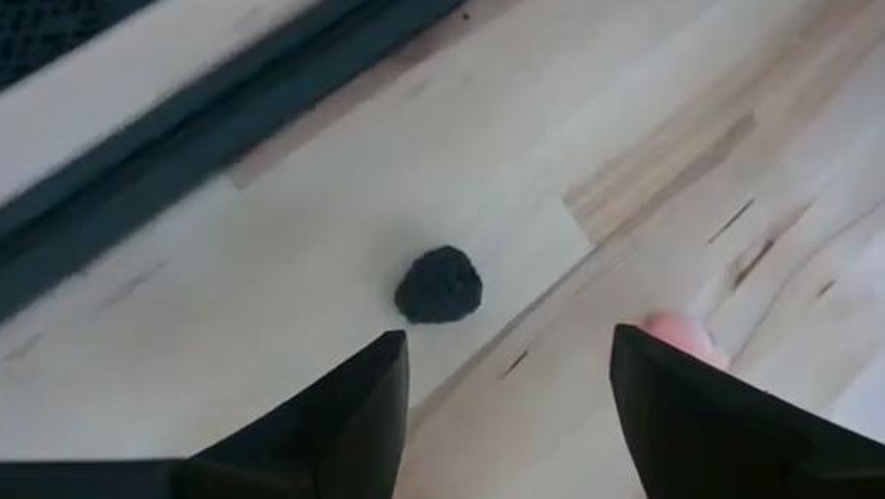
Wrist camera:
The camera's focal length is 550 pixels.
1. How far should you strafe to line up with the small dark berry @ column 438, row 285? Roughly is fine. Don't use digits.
Left by sixteen millimetres
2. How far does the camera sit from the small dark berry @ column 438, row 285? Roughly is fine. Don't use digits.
One hundred sixty-seven millimetres
